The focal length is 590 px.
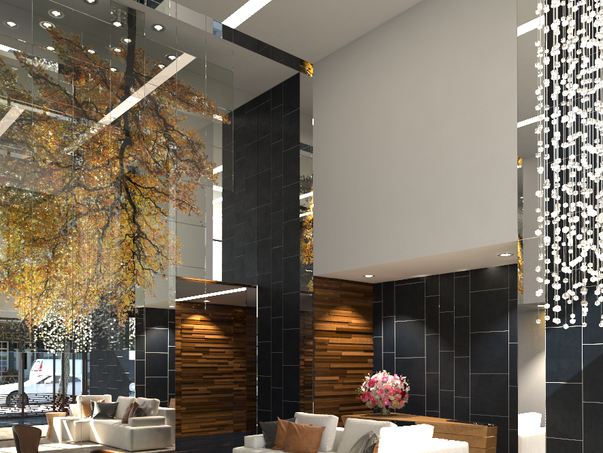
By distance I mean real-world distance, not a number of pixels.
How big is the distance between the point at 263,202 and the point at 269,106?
153 centimetres

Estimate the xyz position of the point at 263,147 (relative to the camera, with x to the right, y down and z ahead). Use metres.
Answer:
(-0.63, -1.25, 10.15)

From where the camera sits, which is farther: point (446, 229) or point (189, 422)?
point (189, 422)

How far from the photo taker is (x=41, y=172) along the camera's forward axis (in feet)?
22.5

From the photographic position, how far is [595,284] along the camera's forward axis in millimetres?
5696

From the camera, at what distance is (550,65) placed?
6.54 metres

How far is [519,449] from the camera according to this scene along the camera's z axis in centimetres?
588

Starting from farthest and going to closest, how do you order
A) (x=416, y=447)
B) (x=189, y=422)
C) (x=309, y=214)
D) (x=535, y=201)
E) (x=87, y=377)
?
(x=189, y=422) > (x=309, y=214) > (x=87, y=377) > (x=535, y=201) > (x=416, y=447)

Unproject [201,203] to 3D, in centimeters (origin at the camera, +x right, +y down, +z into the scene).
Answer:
(-136, -30, 820)

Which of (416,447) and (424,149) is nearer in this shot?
(416,447)

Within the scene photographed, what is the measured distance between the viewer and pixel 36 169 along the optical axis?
22.4 ft

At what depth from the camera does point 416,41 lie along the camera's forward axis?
26.2 ft

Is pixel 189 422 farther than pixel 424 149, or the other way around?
pixel 189 422

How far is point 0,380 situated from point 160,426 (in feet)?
7.49

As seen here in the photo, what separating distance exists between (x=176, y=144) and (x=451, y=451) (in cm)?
521

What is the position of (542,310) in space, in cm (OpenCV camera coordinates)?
(247, 86, 603)

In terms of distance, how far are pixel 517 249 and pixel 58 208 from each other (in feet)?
17.3

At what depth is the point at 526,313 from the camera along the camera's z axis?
242 inches

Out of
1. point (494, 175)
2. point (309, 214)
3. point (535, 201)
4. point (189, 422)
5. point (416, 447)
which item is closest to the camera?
point (416, 447)

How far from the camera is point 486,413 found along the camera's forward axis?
7622mm

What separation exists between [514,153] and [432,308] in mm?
2772

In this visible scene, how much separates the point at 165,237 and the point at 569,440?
5.30 m

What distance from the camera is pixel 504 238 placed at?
652 centimetres
